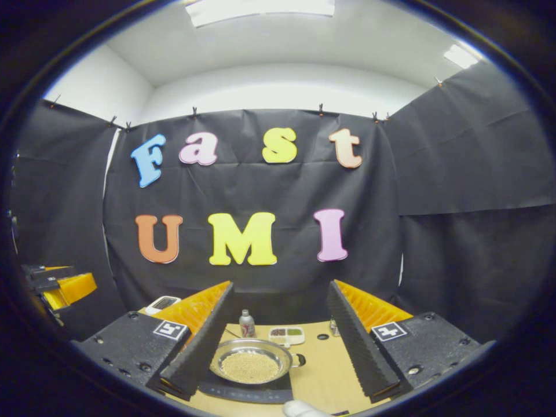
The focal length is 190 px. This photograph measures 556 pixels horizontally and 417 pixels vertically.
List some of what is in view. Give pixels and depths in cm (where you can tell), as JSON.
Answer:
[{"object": "white toaster", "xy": [162, 303], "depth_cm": 65.2}, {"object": "table", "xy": [321, 370]}, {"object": "white divided dish", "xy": [286, 335], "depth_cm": 65.8}, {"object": "induction cooktop", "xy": [248, 394]}, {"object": "bottle", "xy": [246, 324], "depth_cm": 61.5}, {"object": "pot", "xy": [251, 361]}]

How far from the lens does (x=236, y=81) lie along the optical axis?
1094 millimetres

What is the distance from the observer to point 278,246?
888mm

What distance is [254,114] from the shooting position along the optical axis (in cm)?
101.6

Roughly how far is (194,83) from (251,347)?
1881 millimetres

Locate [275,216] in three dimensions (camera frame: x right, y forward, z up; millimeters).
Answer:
(-10, 910, -43)

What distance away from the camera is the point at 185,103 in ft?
3.368

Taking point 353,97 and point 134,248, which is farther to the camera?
point 353,97

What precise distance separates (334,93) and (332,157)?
66.9 cm

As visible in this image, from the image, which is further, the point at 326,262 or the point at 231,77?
the point at 231,77

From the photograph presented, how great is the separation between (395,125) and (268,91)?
896mm

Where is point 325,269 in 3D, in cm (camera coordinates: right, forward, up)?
(24.0, 87.4, -34.8)

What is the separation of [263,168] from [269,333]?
929 millimetres

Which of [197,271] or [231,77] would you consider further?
[231,77]

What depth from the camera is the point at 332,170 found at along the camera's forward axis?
0.937 meters

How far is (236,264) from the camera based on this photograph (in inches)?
34.34

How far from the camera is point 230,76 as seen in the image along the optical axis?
1.096 metres

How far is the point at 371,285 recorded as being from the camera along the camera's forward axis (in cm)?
85.4
